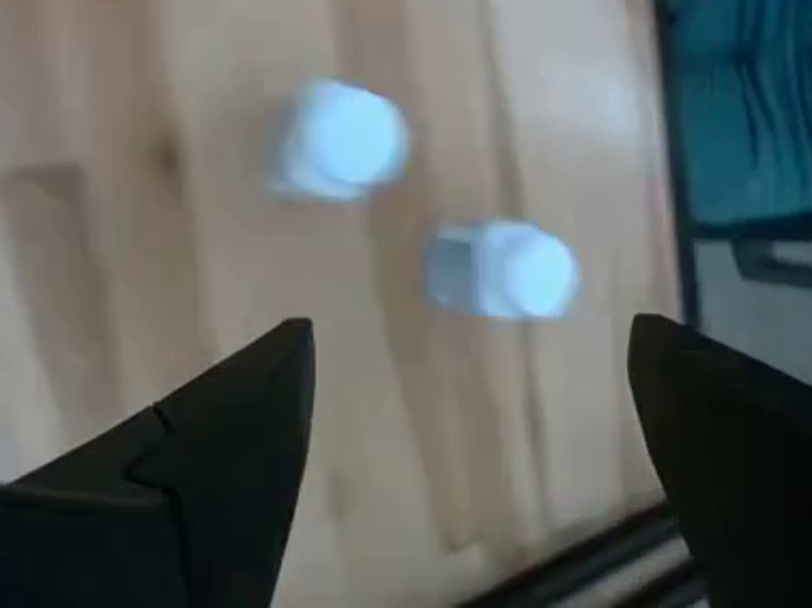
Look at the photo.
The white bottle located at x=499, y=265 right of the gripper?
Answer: yep
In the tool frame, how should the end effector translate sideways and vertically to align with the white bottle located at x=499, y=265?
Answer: 0.032 metres right, then 0.074 metres down
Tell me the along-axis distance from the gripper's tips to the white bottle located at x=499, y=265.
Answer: 0.211 metres
